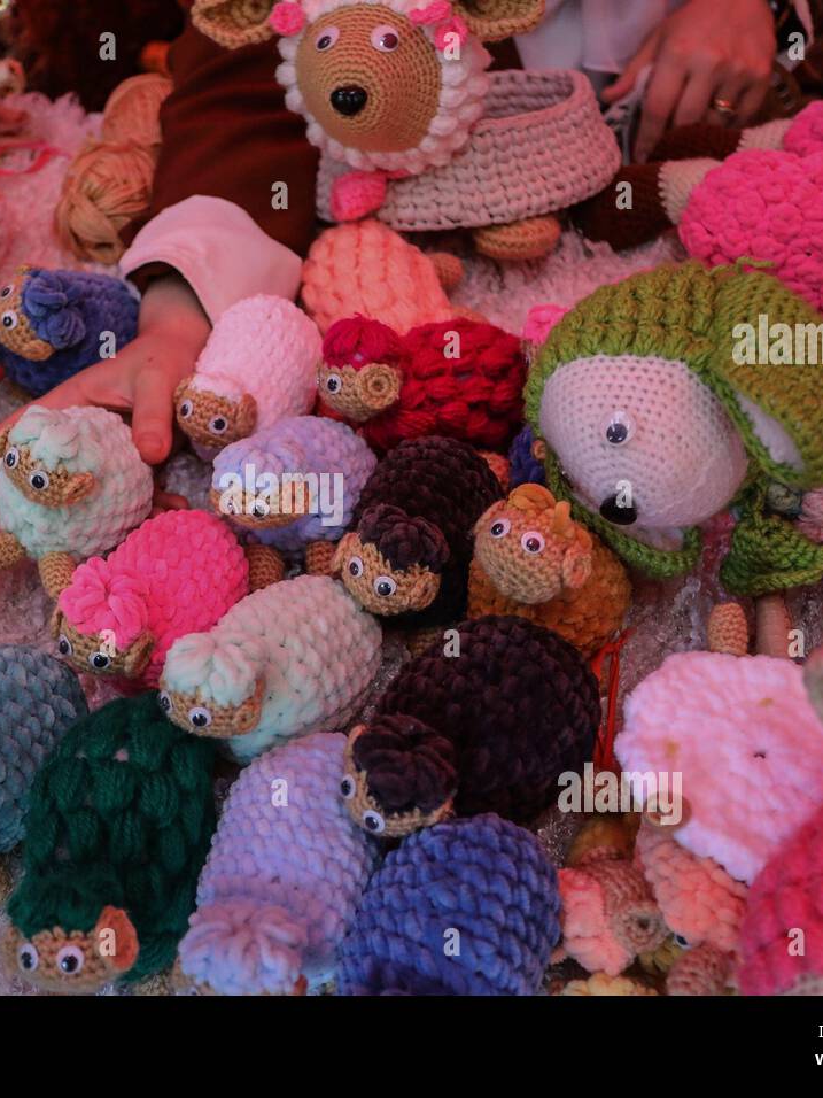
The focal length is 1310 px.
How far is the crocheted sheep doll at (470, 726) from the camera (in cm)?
71.8
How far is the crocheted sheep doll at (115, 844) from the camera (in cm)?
70.2
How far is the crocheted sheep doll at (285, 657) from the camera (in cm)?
75.2
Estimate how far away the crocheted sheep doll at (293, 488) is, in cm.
84.3
